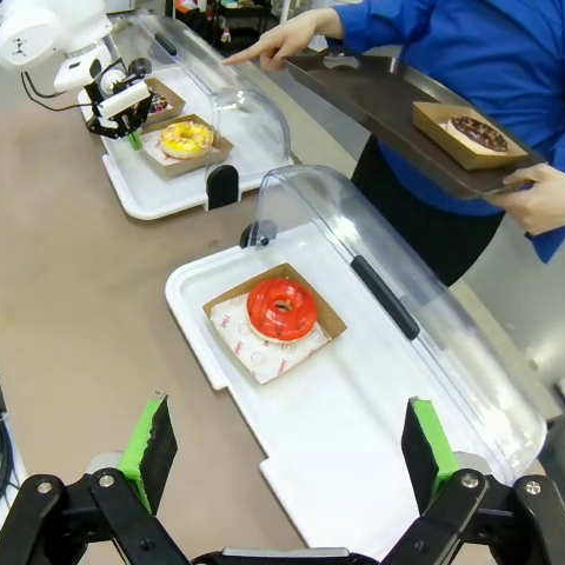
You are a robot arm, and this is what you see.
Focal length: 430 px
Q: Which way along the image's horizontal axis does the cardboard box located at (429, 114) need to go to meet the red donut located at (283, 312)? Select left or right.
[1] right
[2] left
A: 2
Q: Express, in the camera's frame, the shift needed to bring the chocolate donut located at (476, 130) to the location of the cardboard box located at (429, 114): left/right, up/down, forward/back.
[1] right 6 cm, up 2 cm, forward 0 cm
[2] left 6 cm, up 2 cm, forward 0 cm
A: 2
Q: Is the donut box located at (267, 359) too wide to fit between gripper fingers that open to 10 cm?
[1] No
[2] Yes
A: 2
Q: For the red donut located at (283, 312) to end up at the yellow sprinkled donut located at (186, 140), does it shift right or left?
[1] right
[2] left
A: 2
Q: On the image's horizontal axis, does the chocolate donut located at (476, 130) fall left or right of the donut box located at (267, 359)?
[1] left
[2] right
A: 2
